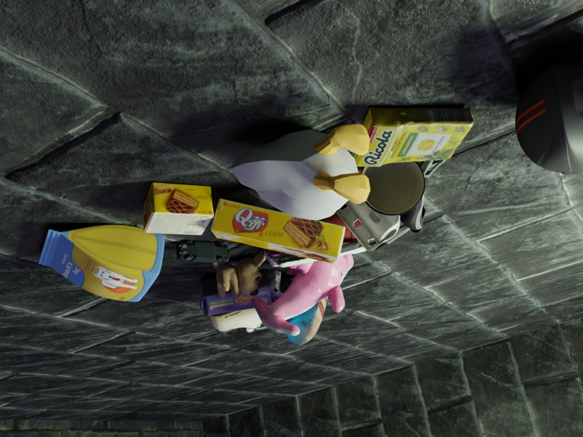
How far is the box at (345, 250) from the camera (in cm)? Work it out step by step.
Edge pixels: (267, 260), (366, 250)
Actual span ~ 21.0 cm
Apparent span = sqrt((366 - 267)**2 + (260 - 250)**2) = 100 px
Focal length ~ 580 px
Distance = focal length * actual span / apparent span = 580 * 21.0 / 100 = 121.8 cm
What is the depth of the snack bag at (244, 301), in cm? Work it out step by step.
Edge pixels: (201, 300), (281, 293)
Actual span ~ 19.5 cm
Apparent span = sqrt((281 - 201)**2 + (300 - 293)**2) = 80 px
Distance = focal length * actual span / apparent span = 580 * 19.5 / 80 = 141.4 cm
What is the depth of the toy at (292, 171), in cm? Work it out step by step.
Edge pixels: (230, 169), (367, 152)
Actual span ~ 22.4 cm
Apparent span = sqrt((367 - 230)**2 + (169 - 152)**2) = 138 px
Distance = focal length * actual span / apparent span = 580 * 22.4 / 138 = 94.1 cm
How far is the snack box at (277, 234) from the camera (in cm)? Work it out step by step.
Edge pixels: (214, 216), (342, 245)
Actual span ~ 24.1 cm
Apparent span = sqrt((342 - 214)**2 + (245 - 216)**2) = 131 px
Distance = focal length * actual span / apparent span = 580 * 24.1 / 131 = 106.7 cm
